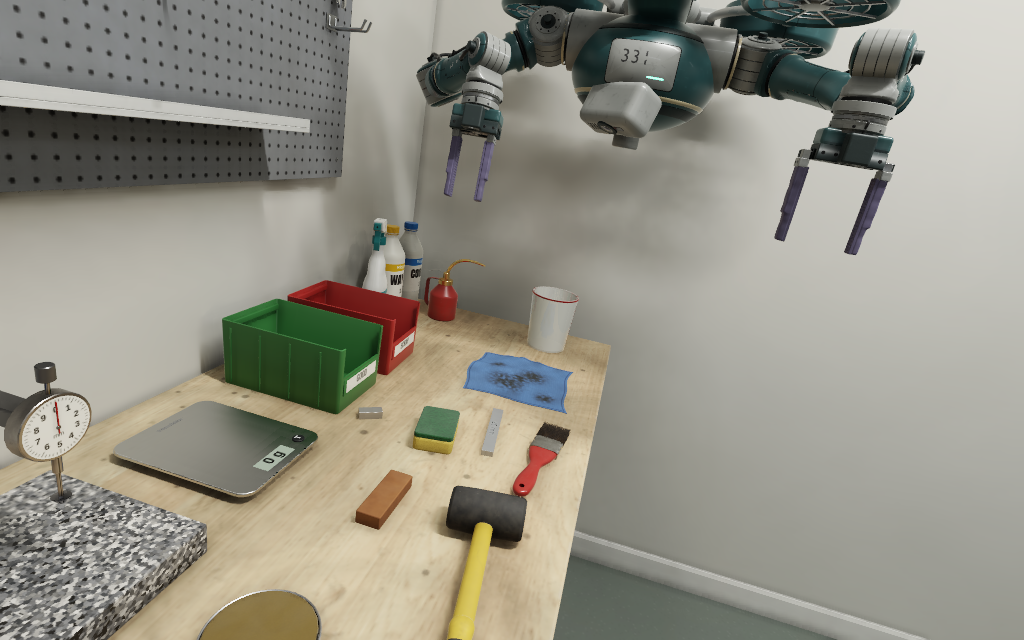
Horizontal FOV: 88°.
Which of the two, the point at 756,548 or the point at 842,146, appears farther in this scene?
the point at 756,548

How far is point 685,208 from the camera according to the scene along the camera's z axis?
1545 mm

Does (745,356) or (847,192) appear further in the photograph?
(745,356)

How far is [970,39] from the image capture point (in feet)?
4.214

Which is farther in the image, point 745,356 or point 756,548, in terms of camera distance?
point 756,548

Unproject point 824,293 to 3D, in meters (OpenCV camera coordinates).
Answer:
(0.897, -0.076, 1.519)

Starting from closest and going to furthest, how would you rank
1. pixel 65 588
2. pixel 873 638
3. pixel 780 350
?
1. pixel 65 588
2. pixel 780 350
3. pixel 873 638

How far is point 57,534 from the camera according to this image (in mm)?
547

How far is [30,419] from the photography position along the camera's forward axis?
1.478 feet

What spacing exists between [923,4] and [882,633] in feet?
6.153

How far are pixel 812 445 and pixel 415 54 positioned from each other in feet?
5.479

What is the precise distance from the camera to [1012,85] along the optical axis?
1.289 m

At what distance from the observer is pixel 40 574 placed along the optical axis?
0.501 m

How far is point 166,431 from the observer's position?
0.771m

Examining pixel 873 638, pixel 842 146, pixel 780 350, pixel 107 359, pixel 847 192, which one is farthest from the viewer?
pixel 873 638

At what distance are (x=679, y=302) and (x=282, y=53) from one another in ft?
4.005

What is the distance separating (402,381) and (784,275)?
1.136 meters

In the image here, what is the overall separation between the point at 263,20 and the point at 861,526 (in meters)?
2.076

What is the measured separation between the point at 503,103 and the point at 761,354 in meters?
1.087

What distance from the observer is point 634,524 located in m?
1.874

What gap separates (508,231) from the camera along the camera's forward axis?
1690 millimetres

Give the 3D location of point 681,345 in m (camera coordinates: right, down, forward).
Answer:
(0.531, 0.080, 1.659)

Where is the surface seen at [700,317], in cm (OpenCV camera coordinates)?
(57.7, -0.8, 162.1)
